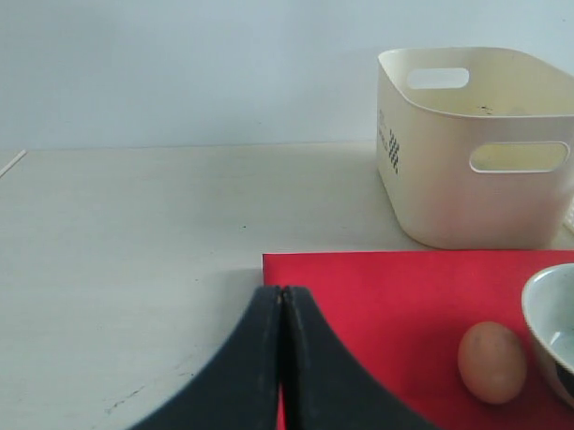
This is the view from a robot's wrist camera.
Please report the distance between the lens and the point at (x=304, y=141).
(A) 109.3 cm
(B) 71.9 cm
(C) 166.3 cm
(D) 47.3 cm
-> (B) 71.9 cm
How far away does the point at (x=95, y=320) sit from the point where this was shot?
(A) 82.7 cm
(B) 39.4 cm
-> (B) 39.4 cm
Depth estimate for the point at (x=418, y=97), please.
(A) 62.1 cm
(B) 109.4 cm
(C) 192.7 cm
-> (A) 62.1 cm
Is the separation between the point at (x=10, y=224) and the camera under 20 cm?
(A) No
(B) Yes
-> (A) No
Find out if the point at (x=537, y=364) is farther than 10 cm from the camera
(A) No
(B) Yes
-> (B) Yes
